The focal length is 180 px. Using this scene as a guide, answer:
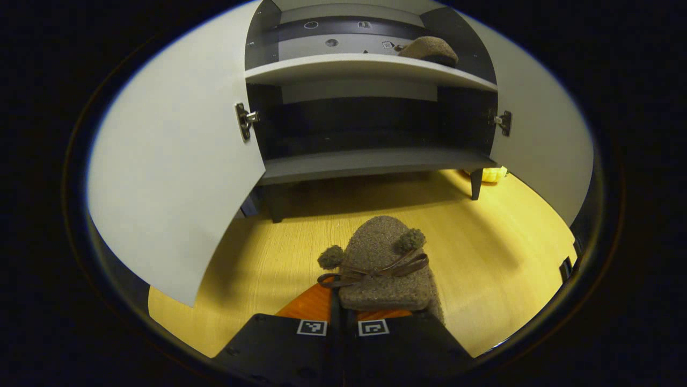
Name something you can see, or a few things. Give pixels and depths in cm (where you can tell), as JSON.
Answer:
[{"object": "fuzzy brown slipper", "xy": [384, 263]}, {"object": "open shoe cabinet", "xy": [370, 161], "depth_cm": 27.6}, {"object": "wooden floor", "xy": [499, 252]}, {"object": "matching slipper", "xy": [429, 49]}]

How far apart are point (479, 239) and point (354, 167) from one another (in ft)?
0.957

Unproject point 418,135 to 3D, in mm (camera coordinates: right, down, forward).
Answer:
(205, -183, 405)

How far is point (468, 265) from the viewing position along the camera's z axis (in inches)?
8.31

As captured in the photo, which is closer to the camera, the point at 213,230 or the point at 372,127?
the point at 213,230

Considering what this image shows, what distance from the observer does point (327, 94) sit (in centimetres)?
42.4

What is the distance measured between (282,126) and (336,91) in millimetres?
199

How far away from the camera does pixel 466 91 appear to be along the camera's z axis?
0.889ft

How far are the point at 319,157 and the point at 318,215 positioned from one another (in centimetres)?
13.9

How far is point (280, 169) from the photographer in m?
0.276

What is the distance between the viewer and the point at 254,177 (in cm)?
23.2

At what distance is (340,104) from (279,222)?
406 millimetres

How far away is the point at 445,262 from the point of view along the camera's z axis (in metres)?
0.229

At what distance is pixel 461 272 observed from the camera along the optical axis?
0.204m

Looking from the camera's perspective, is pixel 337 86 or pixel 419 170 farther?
pixel 337 86

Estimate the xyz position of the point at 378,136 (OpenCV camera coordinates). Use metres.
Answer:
(0.087, -0.164, 0.395)

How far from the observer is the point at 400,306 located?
0.287 feet

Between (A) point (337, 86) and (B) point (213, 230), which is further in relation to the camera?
(A) point (337, 86)
